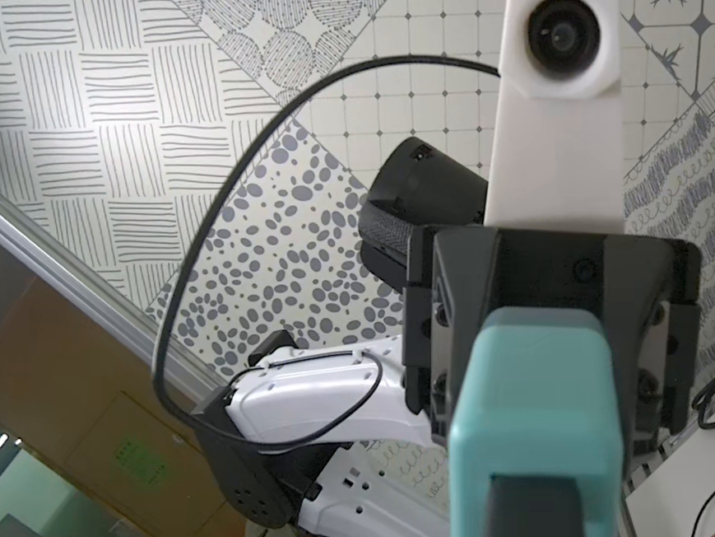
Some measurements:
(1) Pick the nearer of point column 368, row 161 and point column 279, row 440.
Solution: point column 279, row 440
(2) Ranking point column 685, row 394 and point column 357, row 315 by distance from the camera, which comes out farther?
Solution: point column 357, row 315
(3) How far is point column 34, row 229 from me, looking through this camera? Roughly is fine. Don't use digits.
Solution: eighty-seven centimetres
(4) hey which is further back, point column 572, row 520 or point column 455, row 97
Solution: point column 455, row 97
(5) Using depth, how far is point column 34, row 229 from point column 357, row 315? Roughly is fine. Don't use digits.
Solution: forty-two centimetres
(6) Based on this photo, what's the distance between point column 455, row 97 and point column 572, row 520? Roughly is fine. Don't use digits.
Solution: sixty-five centimetres
